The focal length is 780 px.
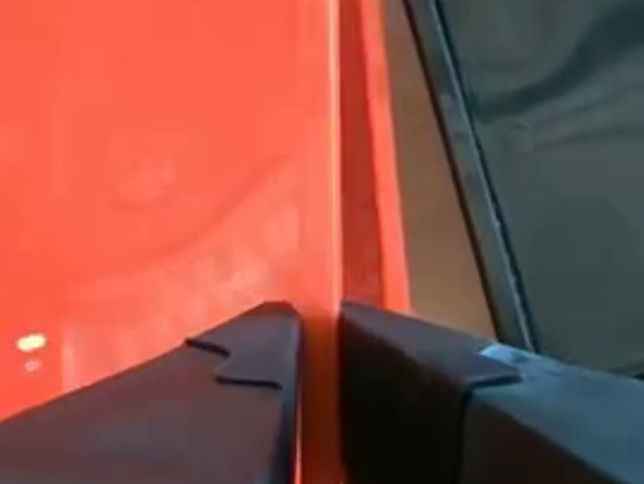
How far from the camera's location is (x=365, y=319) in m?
0.088

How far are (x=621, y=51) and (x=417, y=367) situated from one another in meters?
0.213

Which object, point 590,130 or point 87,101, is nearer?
point 87,101

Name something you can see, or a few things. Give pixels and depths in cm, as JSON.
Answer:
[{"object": "orange basket", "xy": [58, 82], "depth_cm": 16.3}]

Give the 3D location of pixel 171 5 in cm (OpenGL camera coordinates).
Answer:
(-3.2, 5.0, -16.1)

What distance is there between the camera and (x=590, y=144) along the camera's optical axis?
0.251m

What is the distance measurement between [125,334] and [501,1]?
0.167 meters

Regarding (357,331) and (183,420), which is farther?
(357,331)

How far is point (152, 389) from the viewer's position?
0.196 feet

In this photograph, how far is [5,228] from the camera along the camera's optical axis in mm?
163

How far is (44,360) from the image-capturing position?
16.2cm

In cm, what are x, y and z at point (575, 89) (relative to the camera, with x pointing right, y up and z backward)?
(7.9, 4.8, -25.2)

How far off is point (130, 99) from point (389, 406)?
10.7cm

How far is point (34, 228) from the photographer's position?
0.533ft

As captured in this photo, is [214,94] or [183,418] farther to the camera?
[214,94]

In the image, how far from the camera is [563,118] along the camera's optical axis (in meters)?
0.251

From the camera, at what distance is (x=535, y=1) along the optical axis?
0.254 m

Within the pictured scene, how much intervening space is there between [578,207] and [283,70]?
128 mm
